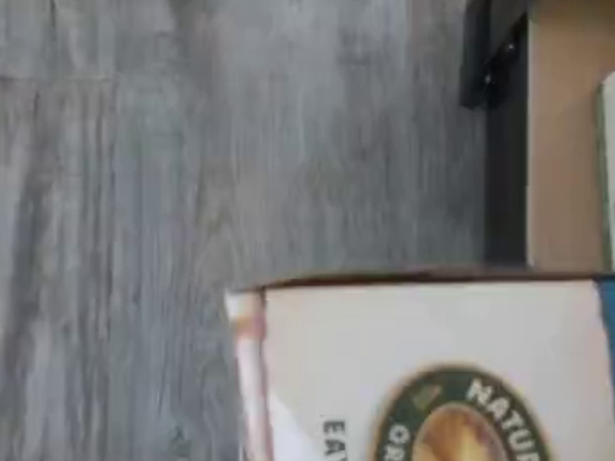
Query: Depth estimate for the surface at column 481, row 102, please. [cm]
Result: I'd say 48.4 cm.
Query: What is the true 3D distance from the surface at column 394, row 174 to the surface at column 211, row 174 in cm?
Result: 8.1 cm or so.
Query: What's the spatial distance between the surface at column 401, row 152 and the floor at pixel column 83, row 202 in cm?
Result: I'd say 14.3 cm.
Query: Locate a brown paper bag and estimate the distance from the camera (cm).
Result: I can't answer that: there isn't a brown paper bag in the photo.
